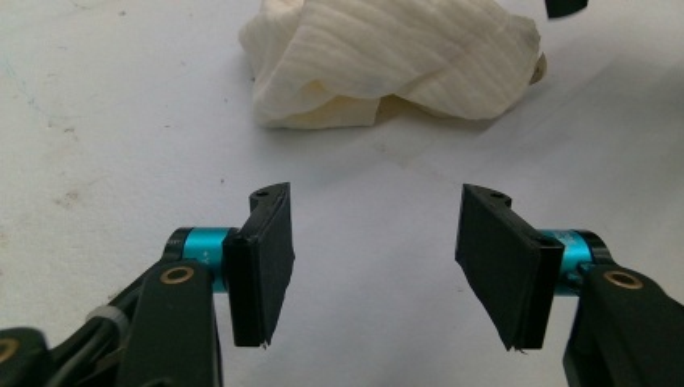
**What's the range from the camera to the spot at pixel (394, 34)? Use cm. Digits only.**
17.6

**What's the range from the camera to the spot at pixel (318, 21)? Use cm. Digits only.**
17.1

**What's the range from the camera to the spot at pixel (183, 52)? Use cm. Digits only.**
25.7

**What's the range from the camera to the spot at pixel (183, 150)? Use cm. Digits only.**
19.8

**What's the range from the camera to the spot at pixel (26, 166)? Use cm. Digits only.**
18.8

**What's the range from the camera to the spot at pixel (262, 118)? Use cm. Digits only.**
20.2

